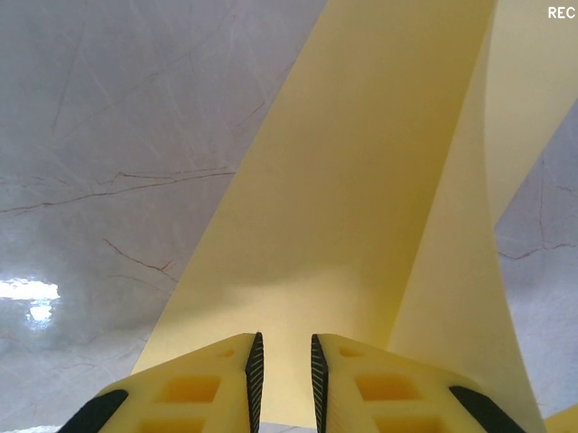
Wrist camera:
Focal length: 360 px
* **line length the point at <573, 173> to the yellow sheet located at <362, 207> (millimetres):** 104
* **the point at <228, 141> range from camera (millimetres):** 90
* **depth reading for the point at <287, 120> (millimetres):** 94
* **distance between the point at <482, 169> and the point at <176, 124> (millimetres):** 106
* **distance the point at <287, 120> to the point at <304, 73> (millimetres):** 13
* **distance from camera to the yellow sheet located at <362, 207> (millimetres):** 112
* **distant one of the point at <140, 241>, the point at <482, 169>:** point at <482, 169>
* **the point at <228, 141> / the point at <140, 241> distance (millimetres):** 34
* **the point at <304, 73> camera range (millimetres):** 92
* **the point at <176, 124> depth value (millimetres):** 85
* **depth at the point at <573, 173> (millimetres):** 147
